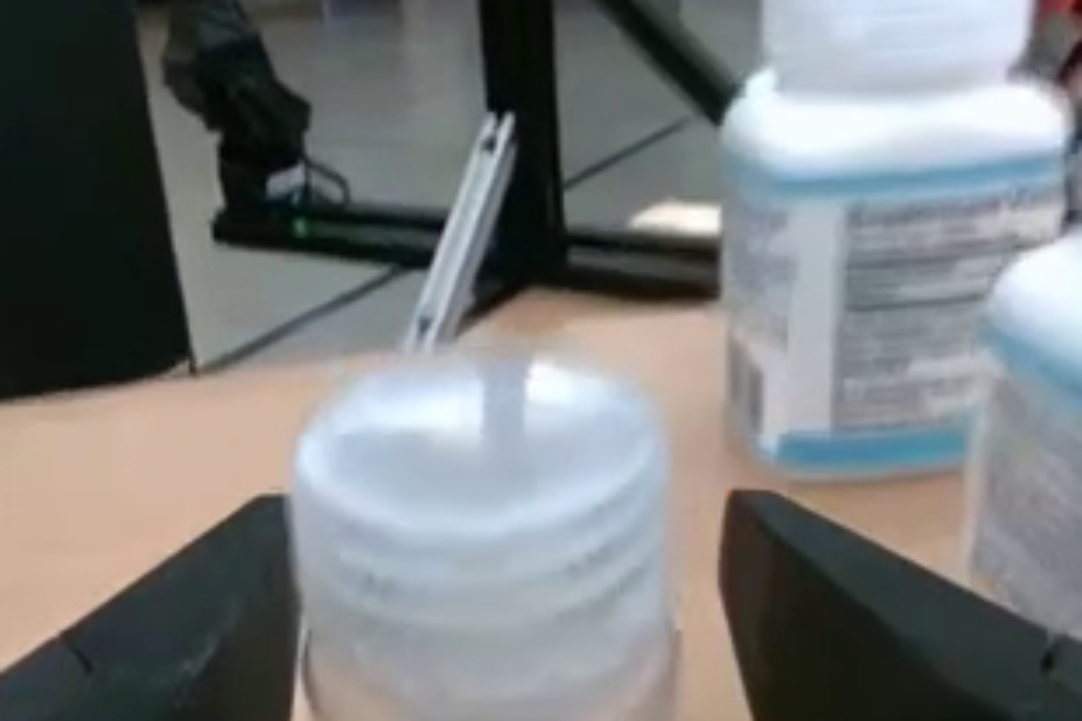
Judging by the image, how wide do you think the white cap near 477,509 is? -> About 1.2 inches
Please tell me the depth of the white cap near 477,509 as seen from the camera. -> About 3.5 inches
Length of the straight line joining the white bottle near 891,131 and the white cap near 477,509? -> About 4.4 inches
